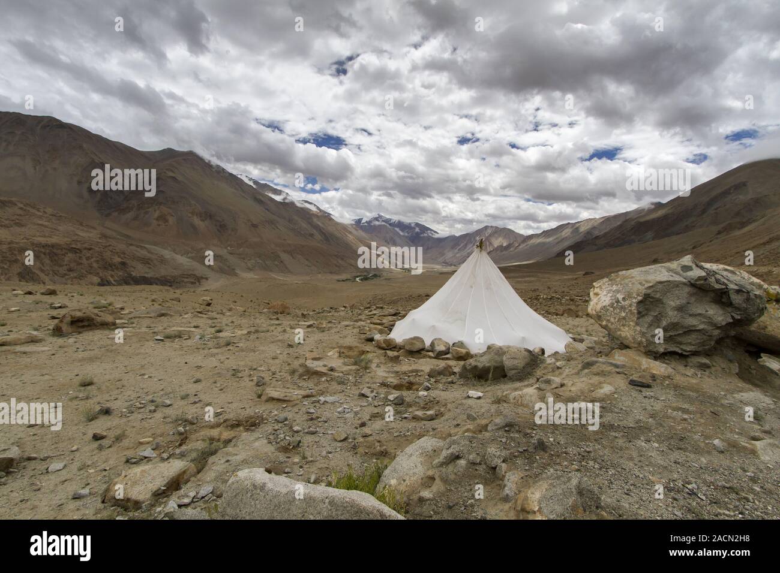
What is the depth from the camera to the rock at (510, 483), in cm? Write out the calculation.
Opposite edges: (515, 471), (507, 500)
True size parallel to the image plane ≈ 24.2 cm
Size in pixels = sqrt((515 - 507)^2 + (500 - 471)^2) = 30 px
Focal length ≈ 360 px
Depth = focal length * true size / size in pixels = 360 * 24.2 / 30 = 290.4 cm
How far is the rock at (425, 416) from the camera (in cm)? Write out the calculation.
Opposite edges: (412, 416), (436, 415)
True size parallel to the image plane ≈ 35.8 cm
Size in pixels = sqrt((436 - 412)^2 + (416 - 415)^2) = 24 px
Depth = focal length * true size / size in pixels = 360 * 35.8 / 24 = 537.0 cm
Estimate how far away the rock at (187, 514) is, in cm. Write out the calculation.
Opposite edges: (164, 514), (208, 514)
True size parallel to the image plane ≈ 34.1 cm
Size in pixels = 208 - 164 = 44 px
Depth = focal length * true size / size in pixels = 360 * 34.1 / 44 = 279.0 cm
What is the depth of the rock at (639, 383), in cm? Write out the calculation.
Opposite edges: (628, 381), (652, 386)
True size parallel to the image plane ≈ 33.3 cm
Size in pixels = sqrt((652 - 628)^2 + (386 - 381)^2) = 25 px
Depth = focal length * true size / size in pixels = 360 * 33.3 / 25 = 479.5 cm
